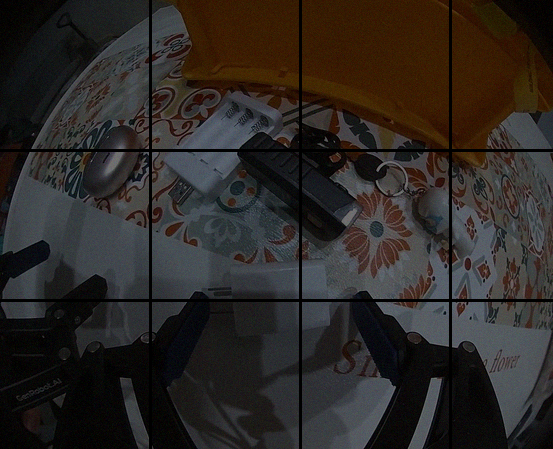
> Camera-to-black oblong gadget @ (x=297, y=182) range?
approx. 10.2 cm
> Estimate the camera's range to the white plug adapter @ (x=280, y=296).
approx. 9.8 cm
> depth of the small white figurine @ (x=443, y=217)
approx. 10.3 cm
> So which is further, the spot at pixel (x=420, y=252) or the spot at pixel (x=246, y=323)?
the spot at pixel (x=420, y=252)
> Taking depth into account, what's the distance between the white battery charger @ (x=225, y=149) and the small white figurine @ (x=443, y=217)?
approx. 14.9 cm
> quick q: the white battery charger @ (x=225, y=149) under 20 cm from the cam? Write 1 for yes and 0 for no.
1
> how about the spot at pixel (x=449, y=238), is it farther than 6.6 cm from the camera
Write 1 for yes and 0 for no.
1
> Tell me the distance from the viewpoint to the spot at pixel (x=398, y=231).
approx. 12.5 cm
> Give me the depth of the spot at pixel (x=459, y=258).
approx. 12.1 cm
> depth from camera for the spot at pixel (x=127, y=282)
approx. 12.3 cm
